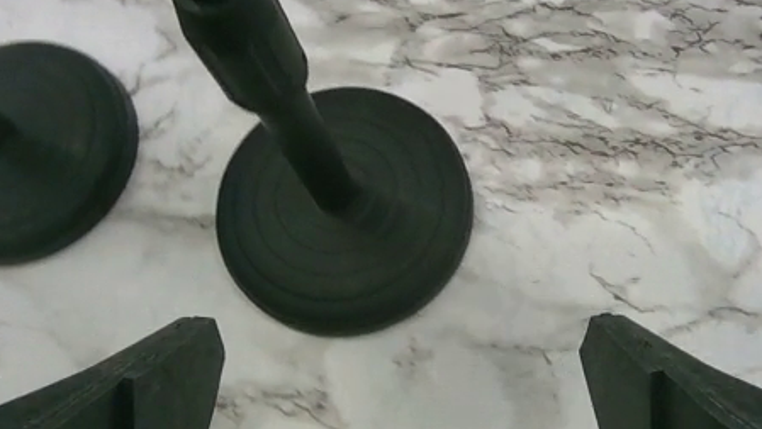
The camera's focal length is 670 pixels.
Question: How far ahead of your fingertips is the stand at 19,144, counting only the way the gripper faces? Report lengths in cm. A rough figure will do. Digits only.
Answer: 15

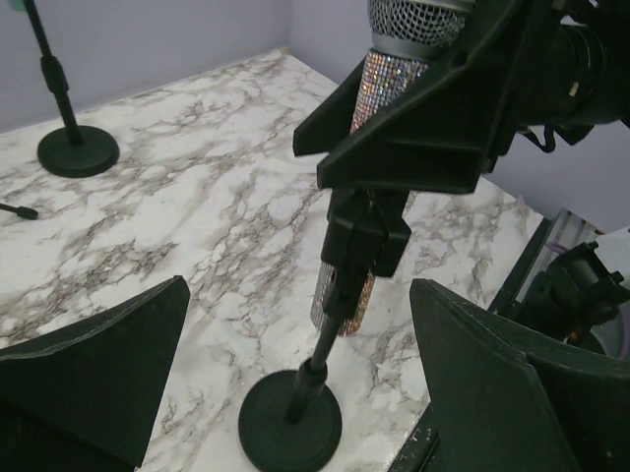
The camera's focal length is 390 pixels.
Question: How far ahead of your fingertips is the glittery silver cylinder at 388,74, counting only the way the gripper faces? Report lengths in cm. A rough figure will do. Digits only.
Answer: 10

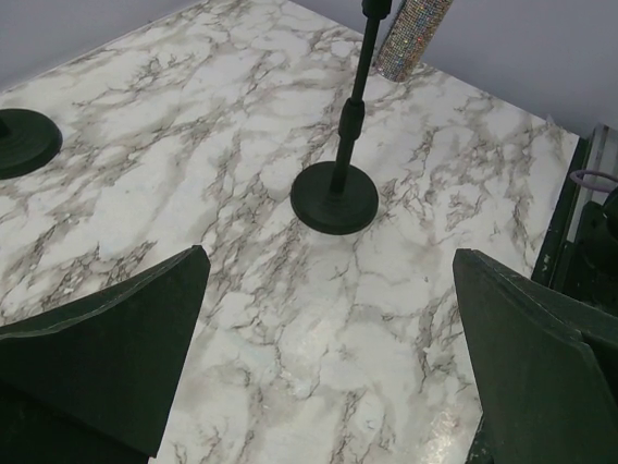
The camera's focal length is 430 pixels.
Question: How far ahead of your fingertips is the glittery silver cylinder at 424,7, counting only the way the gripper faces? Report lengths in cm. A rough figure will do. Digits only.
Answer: 26

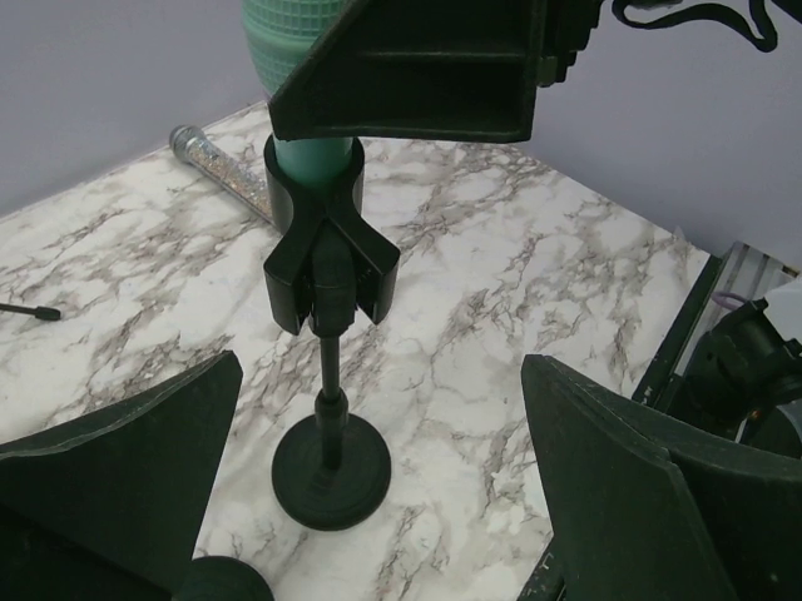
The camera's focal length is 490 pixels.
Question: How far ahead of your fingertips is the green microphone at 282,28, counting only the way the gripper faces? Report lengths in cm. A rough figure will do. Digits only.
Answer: 8

